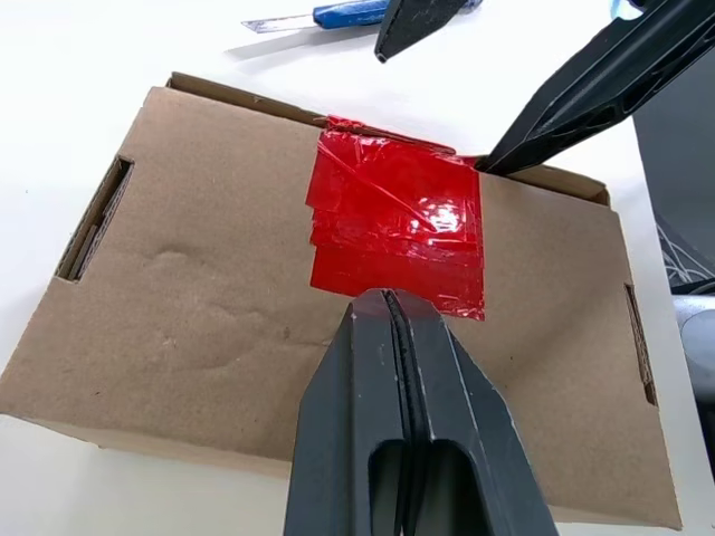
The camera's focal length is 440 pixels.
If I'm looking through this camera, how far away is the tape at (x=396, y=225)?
Approx. 4.7 in.
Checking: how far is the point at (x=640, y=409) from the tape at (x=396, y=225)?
Approx. 3.0 in.
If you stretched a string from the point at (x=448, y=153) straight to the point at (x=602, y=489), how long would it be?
Approx. 3.9 in.
